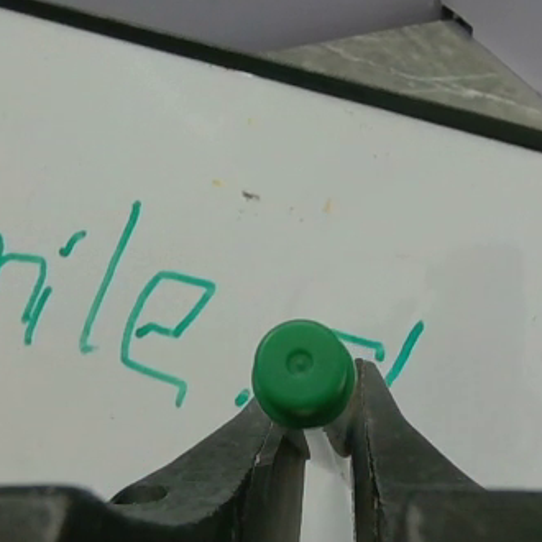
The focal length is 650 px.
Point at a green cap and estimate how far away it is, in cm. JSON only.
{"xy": [301, 367], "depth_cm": 9.4}
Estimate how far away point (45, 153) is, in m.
0.204
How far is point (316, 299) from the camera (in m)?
0.193
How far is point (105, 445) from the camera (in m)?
0.204
